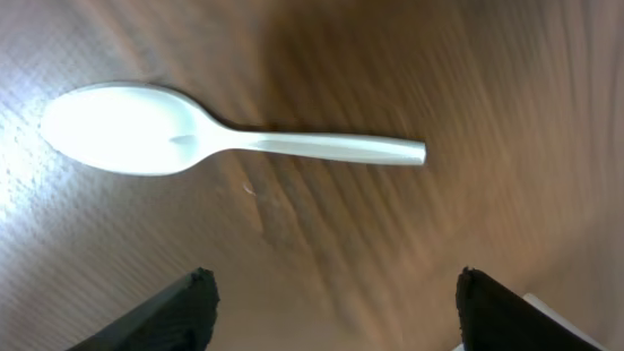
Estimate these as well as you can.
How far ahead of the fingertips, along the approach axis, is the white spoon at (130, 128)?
about 6.8 centimeters
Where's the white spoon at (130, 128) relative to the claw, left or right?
left
